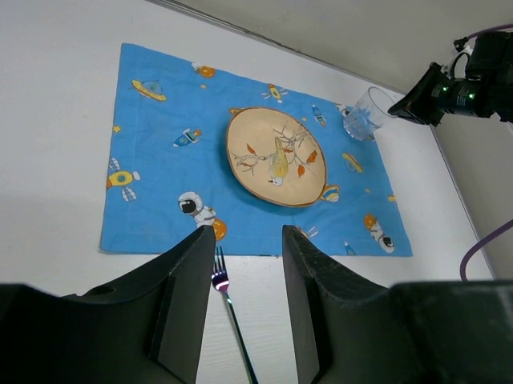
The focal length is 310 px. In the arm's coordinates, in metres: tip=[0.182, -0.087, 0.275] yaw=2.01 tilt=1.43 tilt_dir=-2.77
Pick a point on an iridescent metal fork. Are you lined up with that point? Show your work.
Iridescent metal fork: pixel (220, 275)
Where the gripper would land if lowered vertically: (154, 315)
Error right in the image ≈ 0.078 m
Error up in the image ≈ 0.057 m
Image right, in the arm's axes = (cos(yaw), sin(yaw)) = (cos(2.01), sin(2.01)) = (-0.425, 0.905)
Image up, in the arm's axes = (-sin(yaw), cos(yaw)) = (-0.905, -0.425)
Move = error right * image right + error up * image up = 0.078 * (-0.425, 0.905) + 0.057 * (-0.905, -0.425) = (-0.085, 0.046) m
Goal = tip + move = (0.182, -0.087) + (-0.085, 0.046) = (0.097, -0.041) m
Distance to move = sqrt((-0.085)^2 + 0.046^2) = 0.097 m
Lined up (within 0.02 m)? 0.097 >= 0.02, so no
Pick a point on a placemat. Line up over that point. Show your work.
Placemat: pixel (171, 182)
Where the gripper would land if lowered vertically: (154, 315)
Error right in the image ≈ -0.004 m
Error up in the image ≈ 0.182 m
Image right, in the arm's axes = (cos(yaw), sin(yaw)) = (cos(2.01), sin(2.01)) = (-0.425, 0.905)
Image up, in the arm's axes = (-sin(yaw), cos(yaw)) = (-0.905, -0.425)
Move = error right * image right + error up * image up = -0.004 * (-0.425, 0.905) + 0.182 * (-0.905, -0.425) = (-0.163, -0.081) m
Goal = tip + move = (0.182, -0.087) + (-0.163, -0.081) = (0.019, -0.168) m
Distance to move = sqrt((-0.163)^2 + (-0.081)^2) = 0.182 m
Lined up before moving (within 0.02 m)? 0.182 >= 0.02, so no
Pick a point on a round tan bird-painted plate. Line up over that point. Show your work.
Round tan bird-painted plate: pixel (275, 156)
Where the gripper would land if lowered vertically: (154, 315)
Error right in the image ≈ 0.162 m
Error up in the image ≈ 0.275 m
Image right, in the arm's axes = (cos(yaw), sin(yaw)) = (cos(2.01), sin(2.01)) = (-0.425, 0.905)
Image up, in the arm's axes = (-sin(yaw), cos(yaw)) = (-0.905, -0.425)
Move = error right * image right + error up * image up = 0.162 * (-0.425, 0.905) + 0.275 * (-0.905, -0.425) = (-0.318, 0.030) m
Goal = tip + move = (0.182, -0.087) + (-0.318, 0.030) = (-0.136, -0.057) m
Distance to move = sqrt((-0.318)^2 + 0.030^2) = 0.319 m
Lined up before moving (within 0.02 m)? 0.319 >= 0.02, so no
